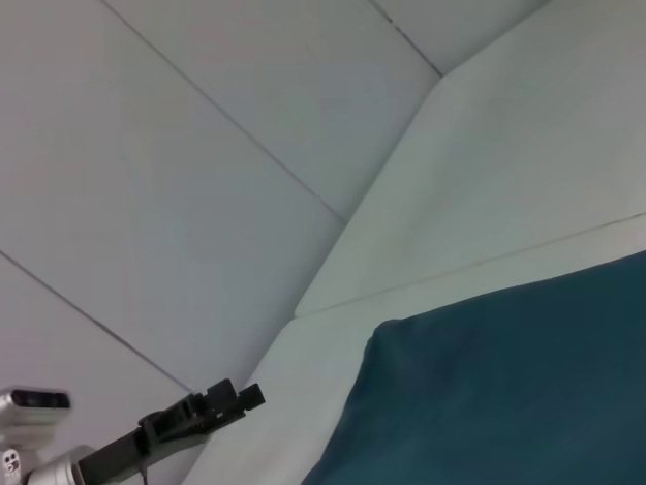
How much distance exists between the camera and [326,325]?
0.86 meters

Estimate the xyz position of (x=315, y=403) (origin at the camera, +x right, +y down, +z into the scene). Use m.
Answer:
(-0.008, 0.182, 0.705)

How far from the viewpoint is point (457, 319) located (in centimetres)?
57.2

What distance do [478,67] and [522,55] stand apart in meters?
0.17

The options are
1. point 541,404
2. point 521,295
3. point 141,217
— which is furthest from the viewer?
point 141,217

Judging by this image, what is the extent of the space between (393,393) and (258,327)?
47.5 cm

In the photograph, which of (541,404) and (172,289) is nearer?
(541,404)

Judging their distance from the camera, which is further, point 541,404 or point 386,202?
point 386,202

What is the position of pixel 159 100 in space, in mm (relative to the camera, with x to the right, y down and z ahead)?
(-254, -221, 983)

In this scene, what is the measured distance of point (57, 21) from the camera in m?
0.93

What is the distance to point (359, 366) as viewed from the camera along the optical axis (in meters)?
0.68

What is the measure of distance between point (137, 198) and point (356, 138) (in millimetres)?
421

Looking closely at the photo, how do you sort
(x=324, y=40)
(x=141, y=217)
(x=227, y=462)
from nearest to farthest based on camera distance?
(x=227, y=462), (x=141, y=217), (x=324, y=40)

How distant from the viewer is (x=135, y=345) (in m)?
0.92

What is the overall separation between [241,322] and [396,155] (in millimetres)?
437

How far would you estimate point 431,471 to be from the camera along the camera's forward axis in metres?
0.45

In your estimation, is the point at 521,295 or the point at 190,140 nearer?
the point at 521,295

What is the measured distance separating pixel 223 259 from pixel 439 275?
42.9 cm

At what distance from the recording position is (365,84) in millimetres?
1184

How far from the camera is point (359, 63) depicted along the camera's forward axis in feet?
3.88

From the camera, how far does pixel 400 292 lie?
2.398 ft

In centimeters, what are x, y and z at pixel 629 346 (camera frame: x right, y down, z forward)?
(18.7, 6.4, 38.4)

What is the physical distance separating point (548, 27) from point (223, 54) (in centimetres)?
51.8
